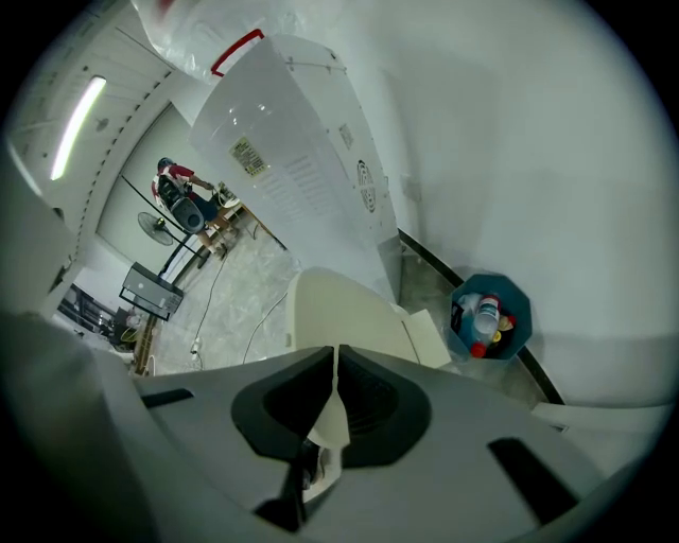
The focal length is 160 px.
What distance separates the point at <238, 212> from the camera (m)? 2.91
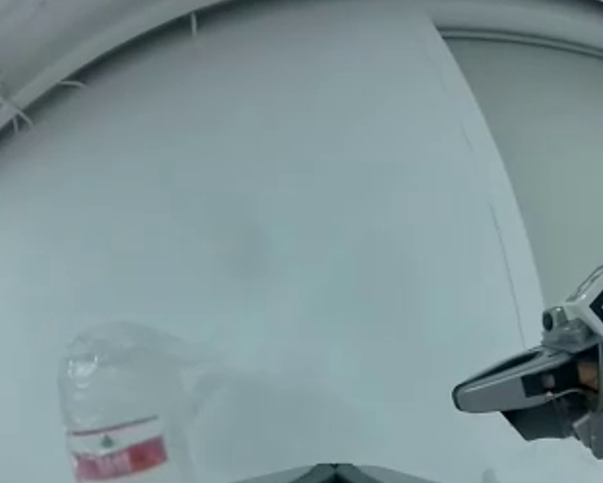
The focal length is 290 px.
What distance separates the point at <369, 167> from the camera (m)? 0.93
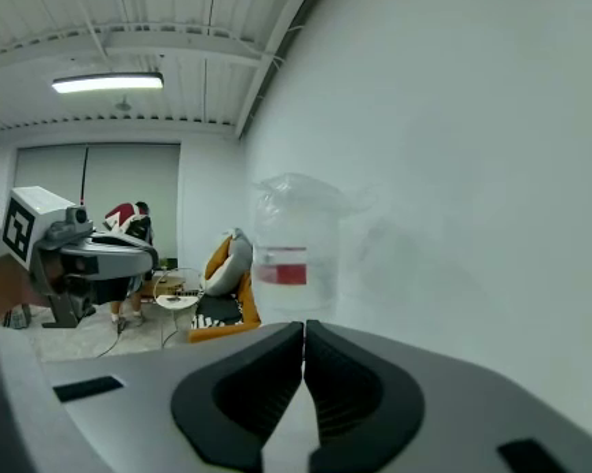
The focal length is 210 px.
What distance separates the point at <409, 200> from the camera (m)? 0.55
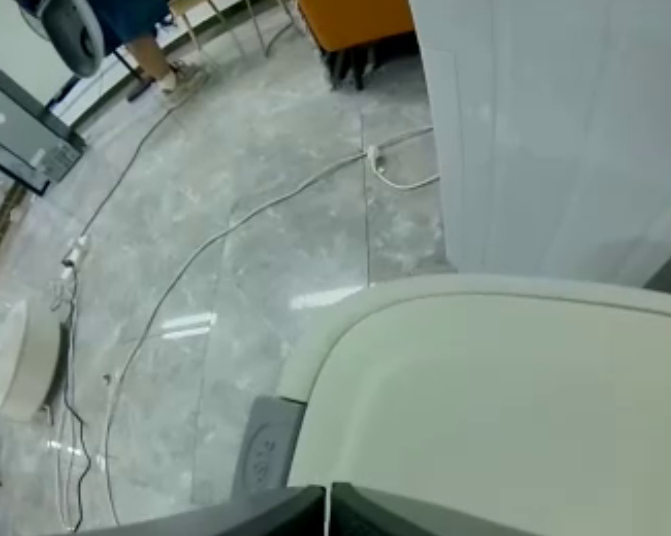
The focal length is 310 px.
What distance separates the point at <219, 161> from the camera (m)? 1.14
